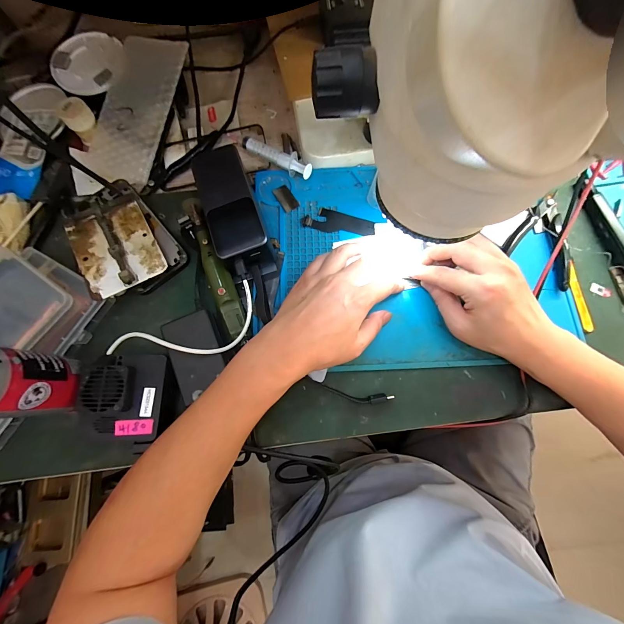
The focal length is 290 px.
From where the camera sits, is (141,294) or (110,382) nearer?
(110,382)

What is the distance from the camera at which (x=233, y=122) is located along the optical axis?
0.38 metres

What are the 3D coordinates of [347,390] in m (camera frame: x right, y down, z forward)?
(0.036, 0.080, 0.296)

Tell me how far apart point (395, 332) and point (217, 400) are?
19.0 cm

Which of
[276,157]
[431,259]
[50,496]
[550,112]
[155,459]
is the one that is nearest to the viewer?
[550,112]

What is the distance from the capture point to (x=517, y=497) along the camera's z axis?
44.6 centimetres

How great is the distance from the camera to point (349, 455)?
527 millimetres

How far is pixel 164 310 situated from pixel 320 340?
0.602 feet

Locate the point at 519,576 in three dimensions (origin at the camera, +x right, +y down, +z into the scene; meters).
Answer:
(0.188, 0.240, 0.263)

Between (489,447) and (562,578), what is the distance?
0.98 metres

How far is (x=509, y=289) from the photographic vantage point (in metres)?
0.25

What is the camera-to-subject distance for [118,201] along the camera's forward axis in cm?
33.7

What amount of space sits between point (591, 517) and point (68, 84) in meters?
1.61

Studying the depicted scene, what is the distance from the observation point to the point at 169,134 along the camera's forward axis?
0.37m

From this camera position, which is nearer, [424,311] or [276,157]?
[424,311]

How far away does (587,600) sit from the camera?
0.92 m

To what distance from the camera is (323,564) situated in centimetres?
25.1

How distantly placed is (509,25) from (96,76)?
491mm

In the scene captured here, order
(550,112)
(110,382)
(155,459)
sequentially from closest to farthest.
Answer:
1. (550,112)
2. (155,459)
3. (110,382)

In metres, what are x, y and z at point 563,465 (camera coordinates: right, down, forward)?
(0.844, 0.515, 0.974)

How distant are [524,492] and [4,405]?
0.64 meters

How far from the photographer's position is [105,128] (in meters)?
0.36

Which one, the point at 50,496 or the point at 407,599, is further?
the point at 50,496
